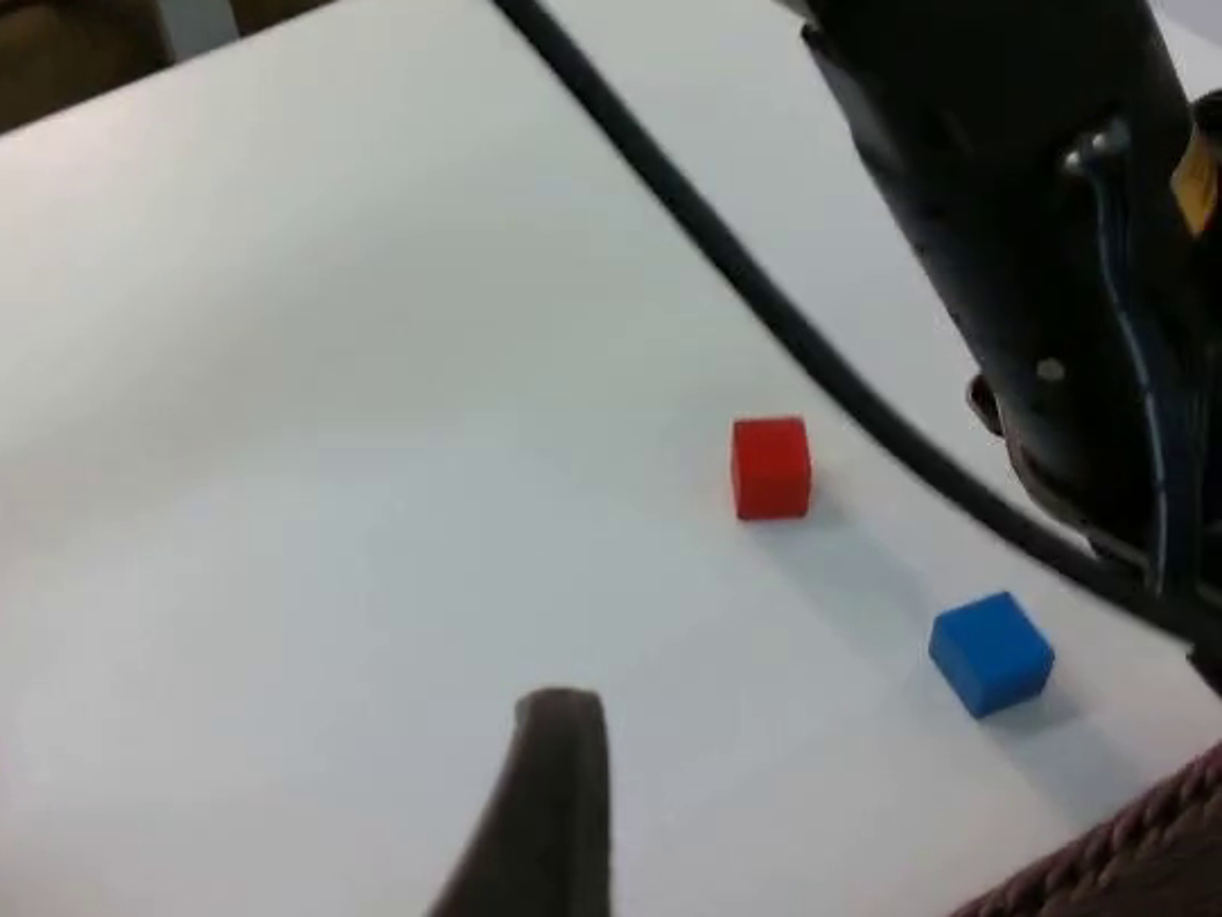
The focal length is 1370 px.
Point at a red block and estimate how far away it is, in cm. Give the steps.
Location: (771, 464)
Opposite edges: (771, 418), (771, 520)
Apparent size = 520 − 418 = 102 px
Actual size ≈ 4.2 cm
Distance = focal length × actual size / apparent size = 1370 × 4.2 / 102 = 56.4 cm
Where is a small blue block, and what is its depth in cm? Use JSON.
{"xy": [992, 651], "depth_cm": 48.6}
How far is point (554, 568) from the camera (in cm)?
55.8
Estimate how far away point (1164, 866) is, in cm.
40.0
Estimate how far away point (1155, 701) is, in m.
0.50
